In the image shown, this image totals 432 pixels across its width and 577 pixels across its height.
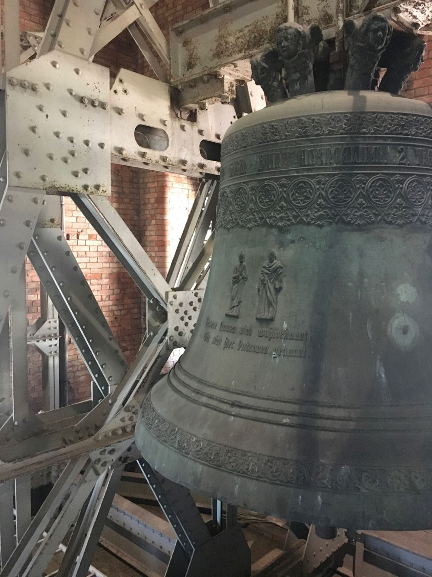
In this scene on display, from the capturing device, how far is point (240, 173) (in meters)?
1.41

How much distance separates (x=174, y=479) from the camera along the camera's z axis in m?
1.19

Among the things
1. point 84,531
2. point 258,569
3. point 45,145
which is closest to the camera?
point 45,145

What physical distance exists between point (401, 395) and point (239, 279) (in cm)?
53

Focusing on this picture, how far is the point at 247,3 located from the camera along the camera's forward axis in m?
2.12

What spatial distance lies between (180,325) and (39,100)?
56.2 inches

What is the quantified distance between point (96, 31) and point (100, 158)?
0.63m

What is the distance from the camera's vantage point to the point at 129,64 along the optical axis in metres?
7.03

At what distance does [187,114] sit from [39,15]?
4413 mm

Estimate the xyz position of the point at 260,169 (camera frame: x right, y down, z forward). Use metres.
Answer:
(0.13, -0.34, 1.33)

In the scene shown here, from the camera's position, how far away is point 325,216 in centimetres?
123

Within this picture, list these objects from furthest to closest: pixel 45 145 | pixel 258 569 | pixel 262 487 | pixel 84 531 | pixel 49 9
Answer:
pixel 49 9 → pixel 258 569 → pixel 84 531 → pixel 45 145 → pixel 262 487

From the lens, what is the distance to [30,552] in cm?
234

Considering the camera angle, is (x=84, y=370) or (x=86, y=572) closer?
(x=86, y=572)

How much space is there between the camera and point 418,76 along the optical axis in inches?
191

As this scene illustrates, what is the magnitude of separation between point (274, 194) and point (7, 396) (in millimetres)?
2238

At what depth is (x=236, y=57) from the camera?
2.20m

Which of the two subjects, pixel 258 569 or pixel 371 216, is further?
pixel 258 569

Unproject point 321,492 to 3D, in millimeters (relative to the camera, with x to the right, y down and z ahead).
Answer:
(224, 432, 988)

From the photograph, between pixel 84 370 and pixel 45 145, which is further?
pixel 84 370

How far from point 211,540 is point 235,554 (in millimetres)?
299

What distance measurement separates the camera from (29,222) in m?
2.10

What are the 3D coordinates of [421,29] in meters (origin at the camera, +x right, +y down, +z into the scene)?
(0.71, -0.89, 1.60)
